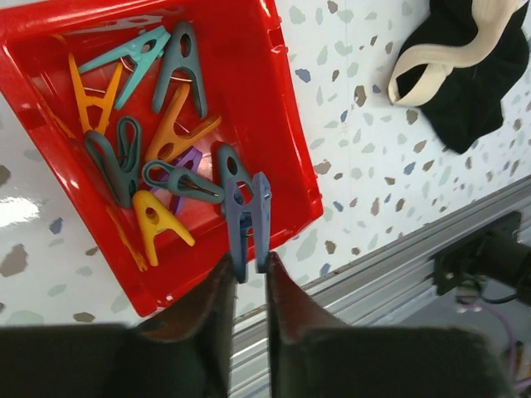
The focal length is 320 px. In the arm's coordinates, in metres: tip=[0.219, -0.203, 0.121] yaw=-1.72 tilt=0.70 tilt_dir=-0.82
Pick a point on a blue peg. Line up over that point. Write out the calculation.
Blue peg: at (250, 219)
Spot straight below the gripper: (191, 196)
Gap right in the picture ≈ -0.002 m
Gap up in the picture ≈ 0.018 m (measured parallel to the ground, though from here the point appears below the landing spot)
Picture right, in the arm's axes = (cos(yaw), sin(yaw)) = (cos(-1.72), sin(-1.72)) = (-0.149, -0.989)
Picture up, in the arm's axes = (-sin(yaw), cos(yaw)) = (0.989, -0.149)
Move = gap right * picture right + gap up * picture up = -0.002 * (-0.149, -0.989) + 0.018 * (0.989, -0.149) = (0.018, -0.001) m
New position = tip + move = (0.219, -0.203) + (0.018, -0.001) = (0.237, -0.204) m
Length of the move = sqrt(0.018^2 + (-0.001)^2) = 0.018 m
Already lined up (within 0.02 m)? 0.018 < 0.02, so yes
